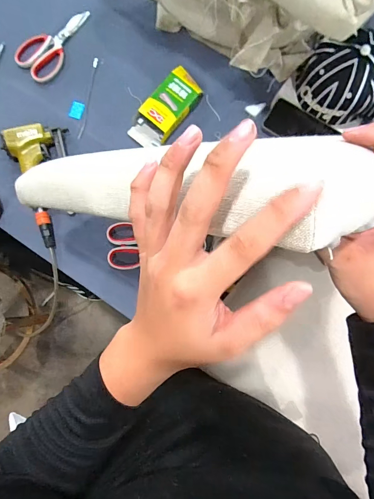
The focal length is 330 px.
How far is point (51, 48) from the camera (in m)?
0.709
